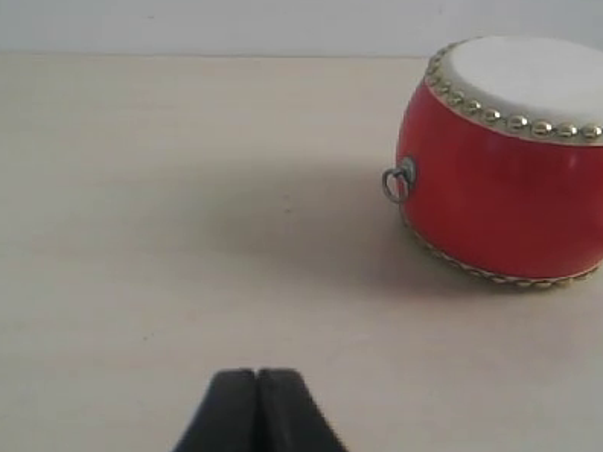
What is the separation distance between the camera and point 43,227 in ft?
1.449

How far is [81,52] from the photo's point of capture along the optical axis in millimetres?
650

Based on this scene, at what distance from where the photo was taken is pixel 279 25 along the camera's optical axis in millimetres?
658

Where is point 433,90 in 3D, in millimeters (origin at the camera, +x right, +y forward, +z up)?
(68, 398, 71)

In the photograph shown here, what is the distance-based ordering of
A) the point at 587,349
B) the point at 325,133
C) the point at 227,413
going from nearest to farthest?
the point at 227,413
the point at 587,349
the point at 325,133

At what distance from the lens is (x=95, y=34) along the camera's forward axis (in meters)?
0.642

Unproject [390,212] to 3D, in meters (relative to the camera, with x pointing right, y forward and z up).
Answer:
(0.057, 0.486, 0.009)

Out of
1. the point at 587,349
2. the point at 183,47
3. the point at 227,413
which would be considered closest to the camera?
the point at 227,413

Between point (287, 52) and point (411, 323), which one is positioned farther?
point (287, 52)

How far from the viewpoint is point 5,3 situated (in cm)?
61.6

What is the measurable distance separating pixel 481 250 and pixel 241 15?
0.342 meters

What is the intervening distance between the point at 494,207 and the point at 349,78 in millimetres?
287

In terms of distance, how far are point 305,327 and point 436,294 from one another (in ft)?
0.262

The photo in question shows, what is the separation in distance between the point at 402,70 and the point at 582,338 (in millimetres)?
335

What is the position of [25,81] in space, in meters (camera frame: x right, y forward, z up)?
(-0.225, 0.597, 0.118)

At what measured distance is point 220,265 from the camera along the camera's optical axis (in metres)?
0.427

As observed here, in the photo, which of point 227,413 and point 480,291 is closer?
point 227,413

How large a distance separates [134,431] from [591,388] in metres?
0.218

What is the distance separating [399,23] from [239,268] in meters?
0.341

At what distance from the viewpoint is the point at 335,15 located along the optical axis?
0.660 metres

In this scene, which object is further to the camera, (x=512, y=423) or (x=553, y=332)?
(x=553, y=332)

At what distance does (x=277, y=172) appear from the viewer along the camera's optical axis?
0.515 meters

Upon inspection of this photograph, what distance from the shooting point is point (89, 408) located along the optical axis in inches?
13.23
